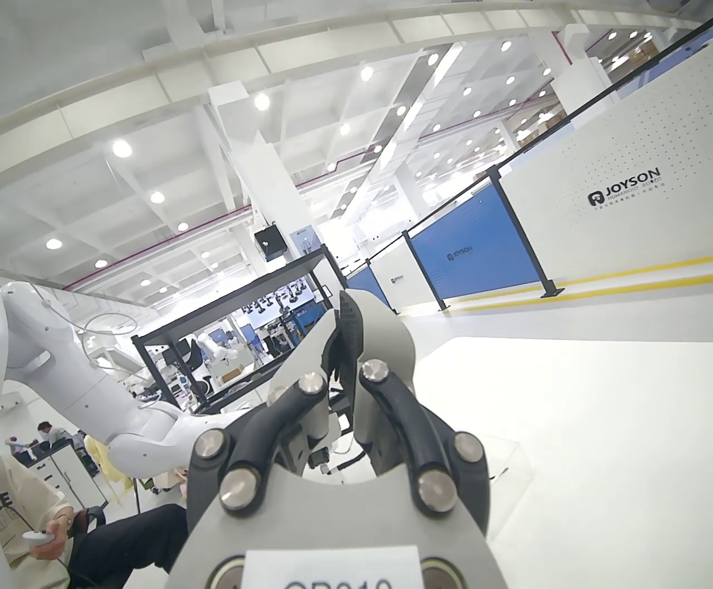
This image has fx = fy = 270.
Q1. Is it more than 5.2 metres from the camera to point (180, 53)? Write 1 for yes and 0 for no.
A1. 0

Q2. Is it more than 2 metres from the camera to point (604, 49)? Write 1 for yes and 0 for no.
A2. 1

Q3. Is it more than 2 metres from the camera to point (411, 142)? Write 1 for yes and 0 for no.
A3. 1

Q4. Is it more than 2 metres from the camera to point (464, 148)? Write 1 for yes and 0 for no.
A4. 1

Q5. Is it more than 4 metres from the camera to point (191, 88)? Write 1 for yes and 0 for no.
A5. 0

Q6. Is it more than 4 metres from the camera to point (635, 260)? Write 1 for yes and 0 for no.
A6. 0

